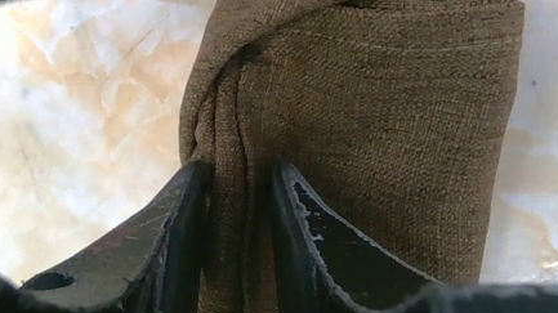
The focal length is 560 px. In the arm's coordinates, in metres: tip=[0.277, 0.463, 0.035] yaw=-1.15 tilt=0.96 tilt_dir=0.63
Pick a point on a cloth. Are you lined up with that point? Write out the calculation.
Cloth: pixel (353, 79)
Where the gripper would land if it went straight down: (238, 173)
Error right in the image ≈ 0.032 m
Error up in the image ≈ 0.024 m
Image right, in the arm's axes = (cos(yaw), sin(yaw)) = (cos(-1.15), sin(-1.15)) = (0.408, -0.913)
Image up, in the arm's axes = (-sin(yaw), cos(yaw)) = (0.913, 0.408)
Move = error right × image right + error up × image up = 0.032 × (0.408, -0.913) + 0.024 × (0.913, 0.408) = (0.035, -0.019) m
Target = tip + move = (0.277, 0.463) + (0.035, -0.019) = (0.312, 0.444) m
Length of the move = √(0.035² + (-0.019)²) = 0.040 m
Lined up (within 0.02 m)? 0.040 ≥ 0.02, so no
